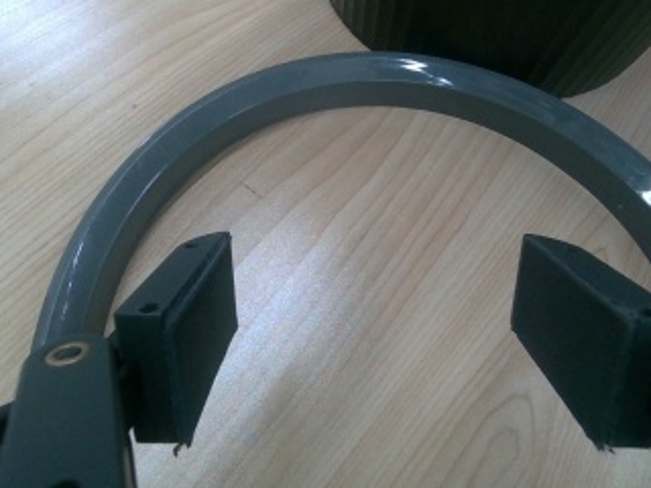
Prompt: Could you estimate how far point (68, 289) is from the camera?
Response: 15.2cm

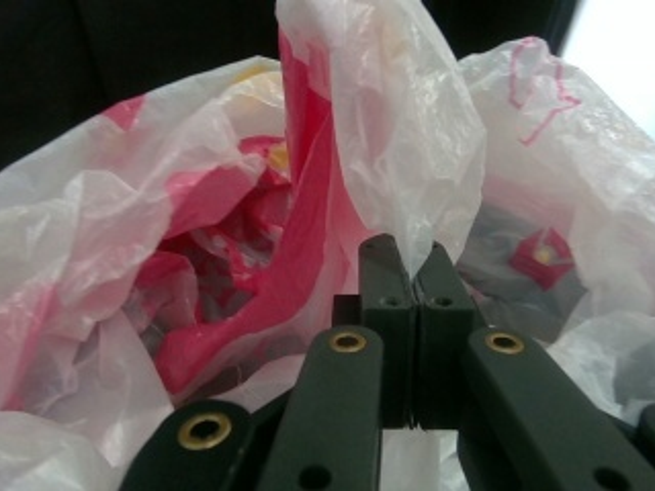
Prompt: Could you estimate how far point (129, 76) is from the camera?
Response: 112.3cm

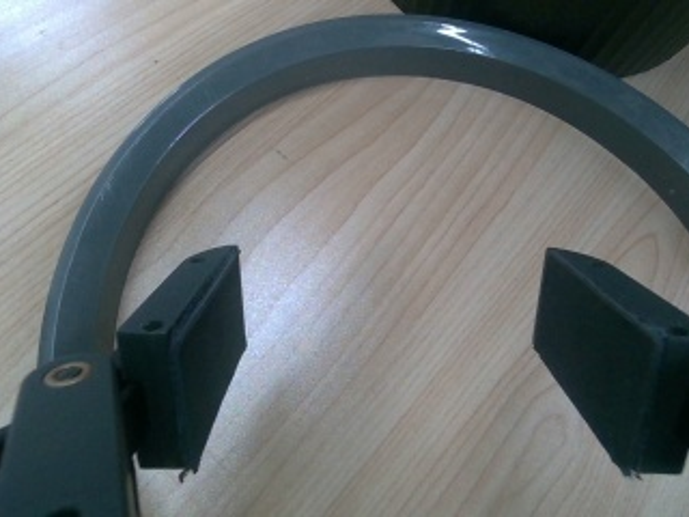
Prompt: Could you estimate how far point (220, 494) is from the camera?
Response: 13.6cm

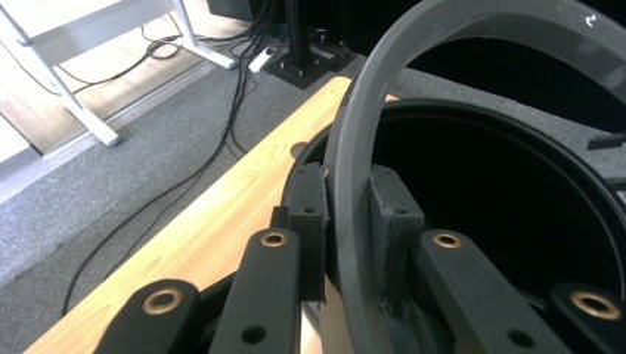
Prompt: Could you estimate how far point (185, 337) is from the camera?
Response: 5.4cm

